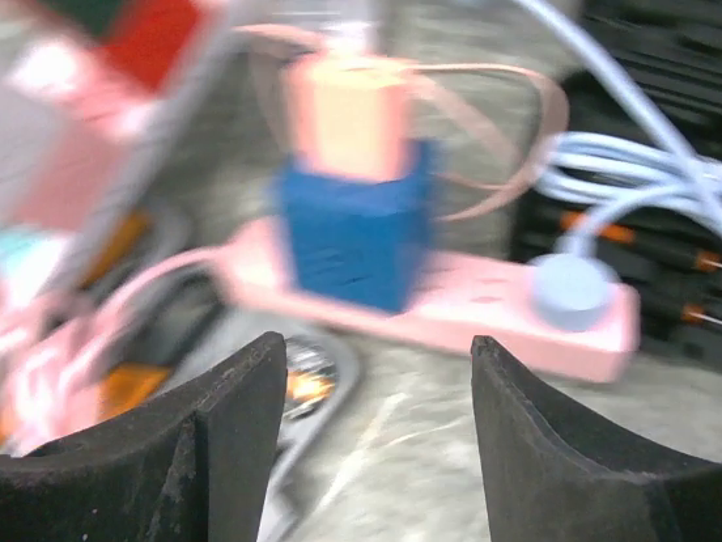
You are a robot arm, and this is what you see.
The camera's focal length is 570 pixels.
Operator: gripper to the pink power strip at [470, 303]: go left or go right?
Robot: right
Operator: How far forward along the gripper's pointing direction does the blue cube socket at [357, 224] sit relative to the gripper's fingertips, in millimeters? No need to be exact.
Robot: 85
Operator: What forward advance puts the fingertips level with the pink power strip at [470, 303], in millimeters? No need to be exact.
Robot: 83
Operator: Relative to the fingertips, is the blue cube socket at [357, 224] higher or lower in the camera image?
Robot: higher
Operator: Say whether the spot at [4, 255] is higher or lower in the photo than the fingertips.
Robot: higher
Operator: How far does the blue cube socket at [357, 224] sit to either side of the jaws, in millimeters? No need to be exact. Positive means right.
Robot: -11
